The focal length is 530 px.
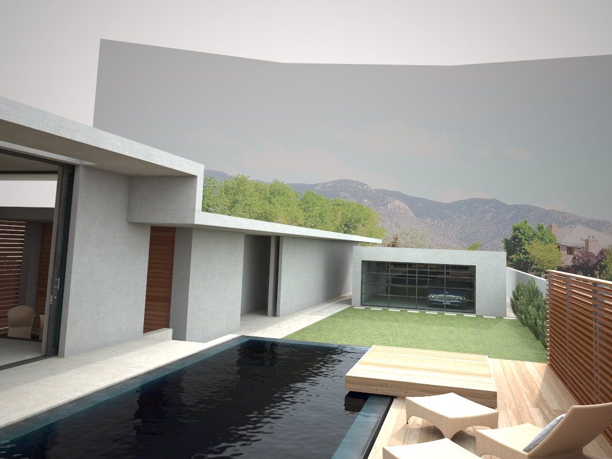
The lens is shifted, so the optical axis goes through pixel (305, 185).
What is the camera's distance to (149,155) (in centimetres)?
858

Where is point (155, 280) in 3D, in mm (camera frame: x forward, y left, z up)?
(13470, 3849, -2434)

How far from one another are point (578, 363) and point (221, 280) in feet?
31.3

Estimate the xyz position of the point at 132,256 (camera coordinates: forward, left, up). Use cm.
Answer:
(1066, 350, -144)

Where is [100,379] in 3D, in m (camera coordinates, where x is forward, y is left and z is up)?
(7.55, 2.94, -2.78)

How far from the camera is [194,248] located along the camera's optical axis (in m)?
13.2

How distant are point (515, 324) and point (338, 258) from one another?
10.7 m

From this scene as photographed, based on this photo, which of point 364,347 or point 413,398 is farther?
point 364,347

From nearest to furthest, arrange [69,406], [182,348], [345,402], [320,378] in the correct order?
[69,406] → [345,402] → [320,378] → [182,348]

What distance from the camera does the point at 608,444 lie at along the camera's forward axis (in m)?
5.74

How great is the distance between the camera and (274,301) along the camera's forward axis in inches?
783

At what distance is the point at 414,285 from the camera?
2418cm

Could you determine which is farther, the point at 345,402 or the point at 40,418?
the point at 345,402

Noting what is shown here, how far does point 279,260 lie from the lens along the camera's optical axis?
19.7m

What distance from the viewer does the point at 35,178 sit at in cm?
1176

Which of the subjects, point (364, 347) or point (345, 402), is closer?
point (345, 402)

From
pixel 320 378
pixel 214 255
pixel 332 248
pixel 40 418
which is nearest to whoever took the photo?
pixel 40 418

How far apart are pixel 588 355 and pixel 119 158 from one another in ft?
24.1

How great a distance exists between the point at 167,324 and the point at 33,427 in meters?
7.70

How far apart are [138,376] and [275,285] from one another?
12.2 metres

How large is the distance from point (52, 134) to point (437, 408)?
561cm

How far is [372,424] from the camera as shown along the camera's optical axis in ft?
20.1

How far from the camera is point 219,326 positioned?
14.5 m
